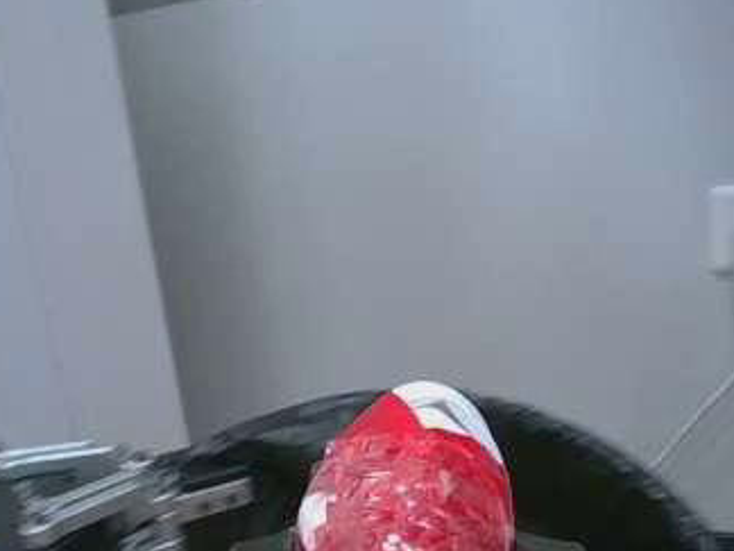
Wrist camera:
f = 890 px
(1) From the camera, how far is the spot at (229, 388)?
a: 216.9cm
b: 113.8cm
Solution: b
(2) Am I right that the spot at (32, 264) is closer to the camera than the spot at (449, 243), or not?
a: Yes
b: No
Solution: a
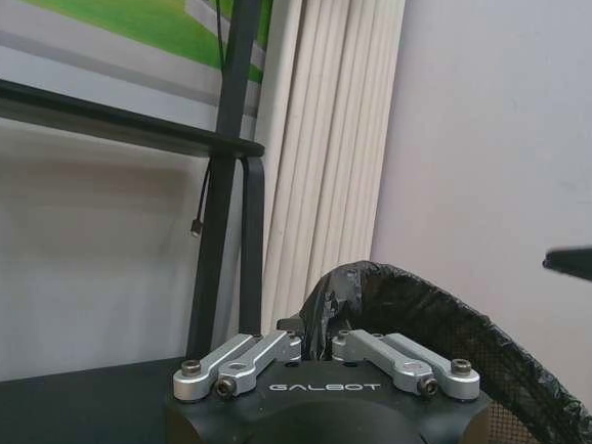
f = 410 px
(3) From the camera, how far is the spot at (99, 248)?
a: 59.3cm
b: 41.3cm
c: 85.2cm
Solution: c
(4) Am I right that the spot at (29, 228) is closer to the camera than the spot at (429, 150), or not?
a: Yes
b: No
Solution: a
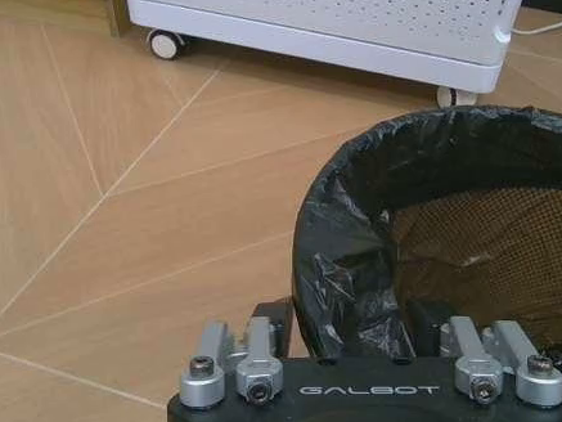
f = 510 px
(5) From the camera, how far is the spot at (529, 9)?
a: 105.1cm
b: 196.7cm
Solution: a
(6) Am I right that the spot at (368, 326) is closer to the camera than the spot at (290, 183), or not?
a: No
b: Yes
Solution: b
